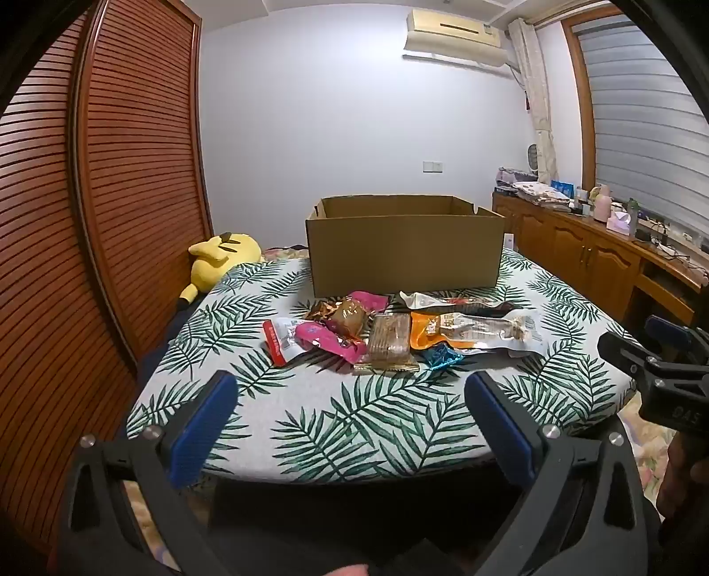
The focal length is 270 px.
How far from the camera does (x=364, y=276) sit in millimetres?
411

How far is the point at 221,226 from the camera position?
6.930ft

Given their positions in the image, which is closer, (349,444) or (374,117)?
(349,444)

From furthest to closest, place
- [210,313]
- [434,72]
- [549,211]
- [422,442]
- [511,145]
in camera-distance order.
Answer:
[511,145] > [434,72] > [549,211] > [210,313] > [422,442]

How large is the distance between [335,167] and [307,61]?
962mm

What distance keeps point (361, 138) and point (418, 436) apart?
7.038 feet

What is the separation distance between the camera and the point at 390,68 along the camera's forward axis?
5.234 feet

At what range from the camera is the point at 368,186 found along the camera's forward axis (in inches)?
81.40

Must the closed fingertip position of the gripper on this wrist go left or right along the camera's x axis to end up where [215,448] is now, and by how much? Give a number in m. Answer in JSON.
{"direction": "left", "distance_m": 0.117}

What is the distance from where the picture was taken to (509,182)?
1853mm

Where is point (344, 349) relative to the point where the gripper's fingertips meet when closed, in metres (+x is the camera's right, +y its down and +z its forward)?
(-0.008, 0.023, 0.150)

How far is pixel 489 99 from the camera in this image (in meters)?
1.705

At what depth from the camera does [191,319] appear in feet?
1.233

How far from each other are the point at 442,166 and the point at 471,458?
2.287m

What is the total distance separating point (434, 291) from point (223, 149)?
2156 mm

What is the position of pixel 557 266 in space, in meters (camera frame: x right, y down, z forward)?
(1.352, -0.186, 1.420)

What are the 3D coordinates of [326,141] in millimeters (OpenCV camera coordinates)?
(-198, -1183, 1872)

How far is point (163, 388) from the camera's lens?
0.244 meters

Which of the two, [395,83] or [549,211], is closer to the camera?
[549,211]

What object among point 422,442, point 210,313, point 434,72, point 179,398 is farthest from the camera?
point 434,72

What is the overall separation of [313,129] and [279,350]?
203.7cm

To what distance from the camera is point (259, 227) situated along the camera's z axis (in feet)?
7.063

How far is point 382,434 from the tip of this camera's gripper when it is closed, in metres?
0.111

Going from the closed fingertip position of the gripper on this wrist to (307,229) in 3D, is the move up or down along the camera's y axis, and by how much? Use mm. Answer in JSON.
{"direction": "up", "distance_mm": 126}

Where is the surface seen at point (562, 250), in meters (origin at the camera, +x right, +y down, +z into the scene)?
(1.345, -0.280, 1.351)

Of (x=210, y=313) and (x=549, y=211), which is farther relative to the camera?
(x=549, y=211)

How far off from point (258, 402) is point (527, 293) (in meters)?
0.437
